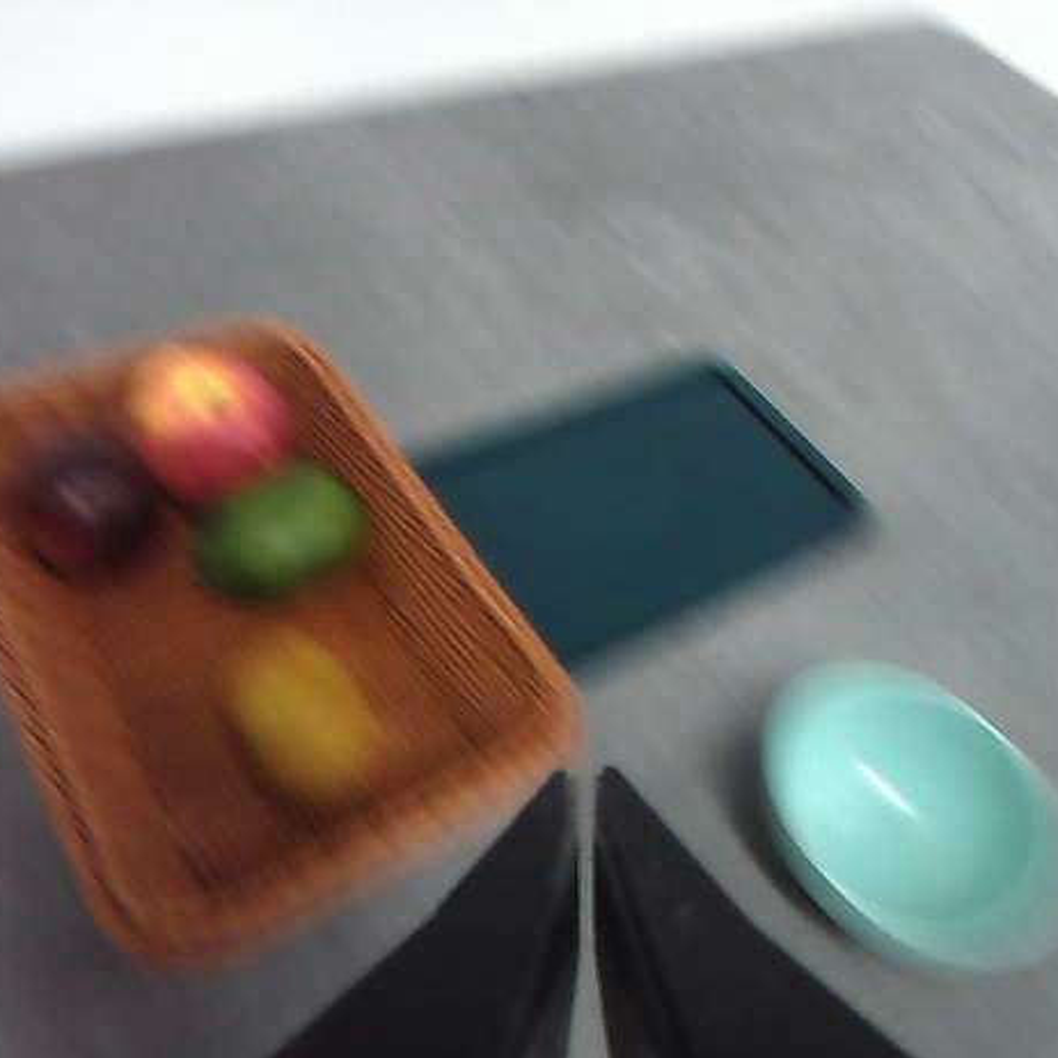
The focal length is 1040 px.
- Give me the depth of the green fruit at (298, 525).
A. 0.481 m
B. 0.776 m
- A
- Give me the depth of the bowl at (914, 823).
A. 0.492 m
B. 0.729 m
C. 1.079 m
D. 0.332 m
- A
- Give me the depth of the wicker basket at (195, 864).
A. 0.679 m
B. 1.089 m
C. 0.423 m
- C
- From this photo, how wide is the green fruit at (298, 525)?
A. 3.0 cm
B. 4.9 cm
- B
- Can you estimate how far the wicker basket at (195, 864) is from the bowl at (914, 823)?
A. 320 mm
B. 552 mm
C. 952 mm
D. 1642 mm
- A
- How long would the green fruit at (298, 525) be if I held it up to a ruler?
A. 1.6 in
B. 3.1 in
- B
